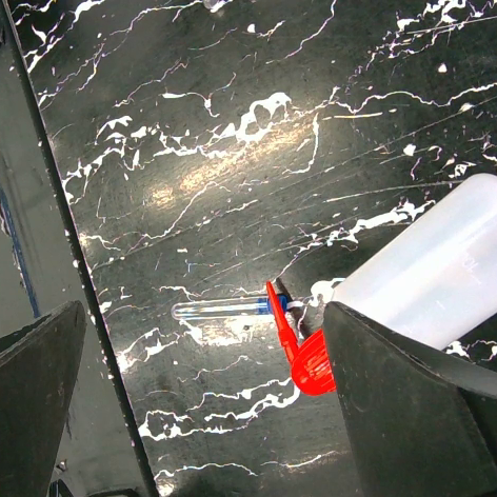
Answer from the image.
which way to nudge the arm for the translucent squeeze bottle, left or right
right
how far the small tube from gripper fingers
15.3 cm
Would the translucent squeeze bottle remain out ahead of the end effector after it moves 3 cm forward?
yes
